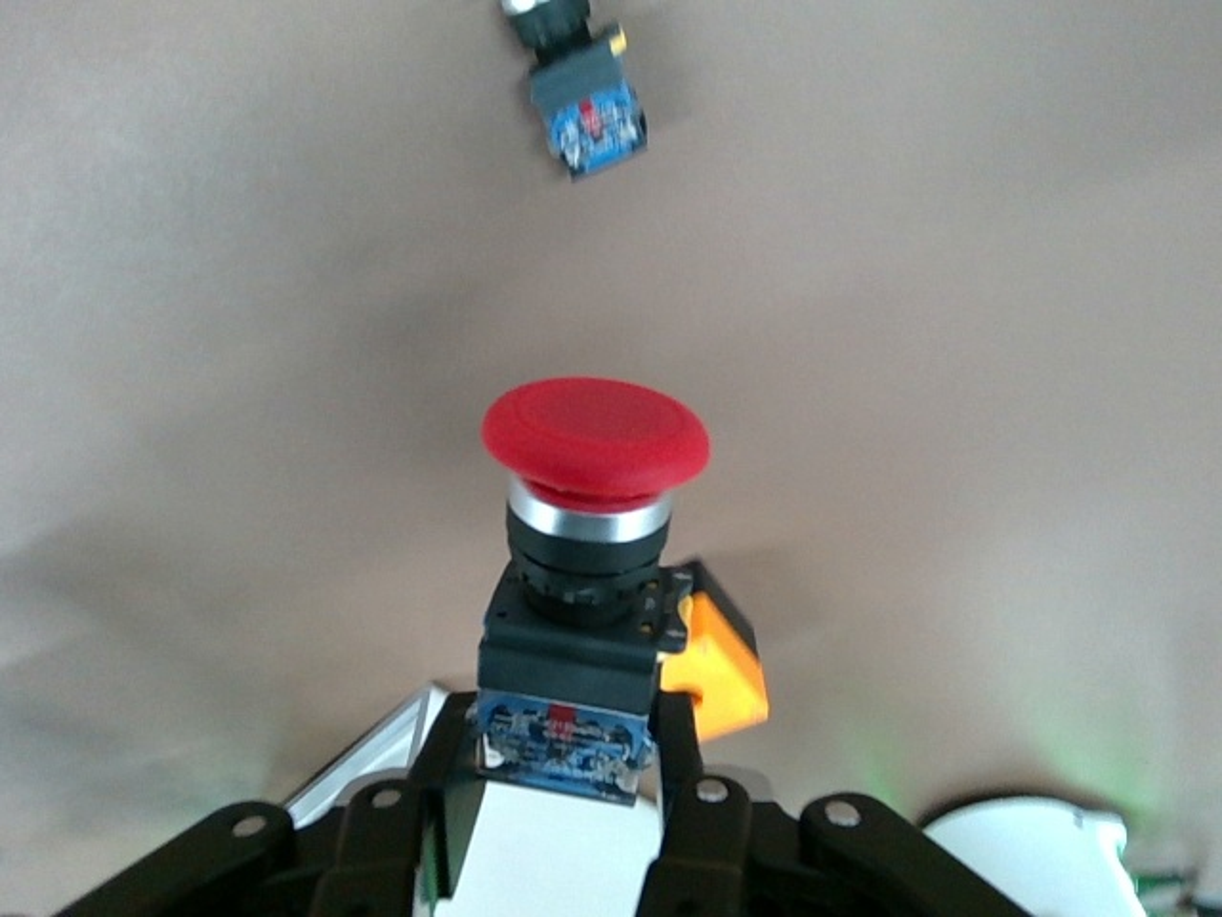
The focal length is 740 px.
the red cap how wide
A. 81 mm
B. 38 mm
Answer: B
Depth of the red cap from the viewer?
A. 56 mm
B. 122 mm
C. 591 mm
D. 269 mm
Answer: B
